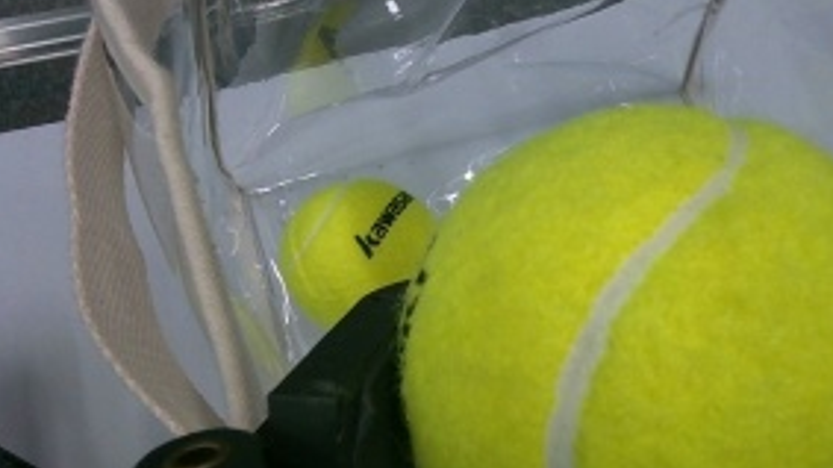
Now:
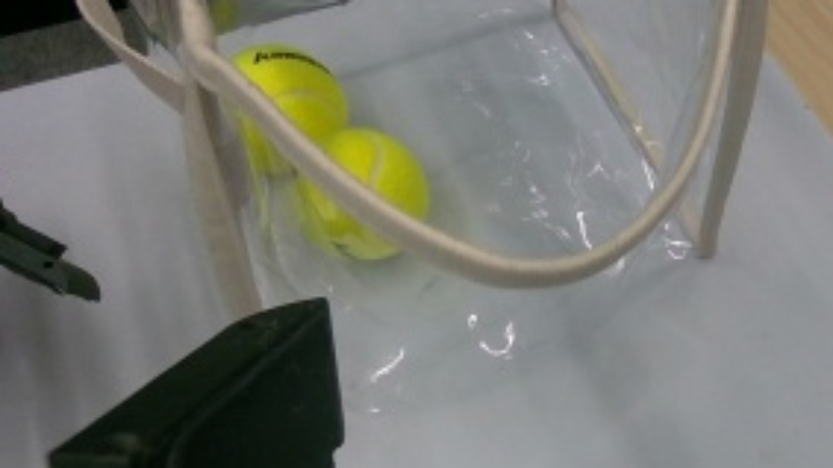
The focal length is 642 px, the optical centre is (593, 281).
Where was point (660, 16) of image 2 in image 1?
[810, 105]
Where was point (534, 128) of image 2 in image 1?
hidden
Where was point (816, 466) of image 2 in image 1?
out of view
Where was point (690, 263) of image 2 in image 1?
hidden
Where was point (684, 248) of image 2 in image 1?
hidden
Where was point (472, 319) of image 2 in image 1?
out of view
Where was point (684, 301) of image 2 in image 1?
out of view
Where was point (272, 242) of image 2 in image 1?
hidden
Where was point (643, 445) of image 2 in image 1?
out of view
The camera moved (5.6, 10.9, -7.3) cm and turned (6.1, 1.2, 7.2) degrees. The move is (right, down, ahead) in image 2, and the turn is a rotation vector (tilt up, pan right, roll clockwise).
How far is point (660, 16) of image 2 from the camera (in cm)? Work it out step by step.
In image 1: (810, 105)
Lens distortion: small
Corrected for the turn = (810, 105) rotated by (-6.1, -1.2, -7.2) degrees = (771, 153)
Disparity in y = 153 - 16 = 137 px
Pixels from centre = 153 - 281 = -128 px
Depth = (focal length · move down - pixels from centre · move ahead) / disparity = (642 · 10.9 - (-128) · (-7.3)) / 137 = (6997.8 - 934.4) / 137 = 6063.4 / 137 = 44.3 cm
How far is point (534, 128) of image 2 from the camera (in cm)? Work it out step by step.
In image 1: hidden, so can't triangulate
Depth by eye ≈ 39.3 cm
